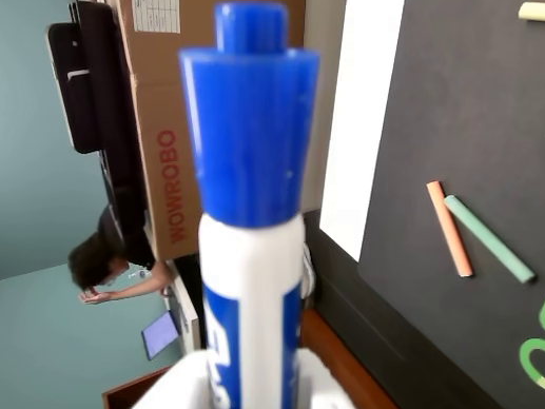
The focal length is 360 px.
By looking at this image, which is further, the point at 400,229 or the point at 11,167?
the point at 11,167

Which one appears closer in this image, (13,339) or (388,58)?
(388,58)

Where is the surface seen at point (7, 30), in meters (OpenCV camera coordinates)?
(-1.493, -0.985, 2.015)

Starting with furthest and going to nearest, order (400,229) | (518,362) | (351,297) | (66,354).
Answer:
1. (66,354)
2. (351,297)
3. (400,229)
4. (518,362)

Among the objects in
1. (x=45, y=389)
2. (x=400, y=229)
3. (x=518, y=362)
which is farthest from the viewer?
(x=45, y=389)

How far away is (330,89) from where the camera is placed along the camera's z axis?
1.481 ft

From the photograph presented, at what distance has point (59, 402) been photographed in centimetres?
193.6

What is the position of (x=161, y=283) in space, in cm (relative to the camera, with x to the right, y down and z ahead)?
(-51.3, 36.4, 170.1)

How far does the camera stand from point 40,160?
2398 millimetres

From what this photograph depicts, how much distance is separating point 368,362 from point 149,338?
107.7 cm

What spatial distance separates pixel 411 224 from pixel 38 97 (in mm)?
2550

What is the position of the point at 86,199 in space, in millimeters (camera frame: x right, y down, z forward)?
(-1355, -35, 2665)

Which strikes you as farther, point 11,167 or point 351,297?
point 11,167

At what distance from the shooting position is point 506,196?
0.860 feet

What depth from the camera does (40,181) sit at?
96.68 inches

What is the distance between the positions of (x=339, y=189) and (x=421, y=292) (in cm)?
14.4

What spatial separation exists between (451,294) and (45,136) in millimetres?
2645

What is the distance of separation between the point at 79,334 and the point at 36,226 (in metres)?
0.858

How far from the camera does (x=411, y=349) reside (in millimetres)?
1319

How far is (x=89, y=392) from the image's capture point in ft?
6.520

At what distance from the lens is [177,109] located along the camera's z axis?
445mm

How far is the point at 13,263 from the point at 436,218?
306.3 cm

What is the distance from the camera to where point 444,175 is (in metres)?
0.304
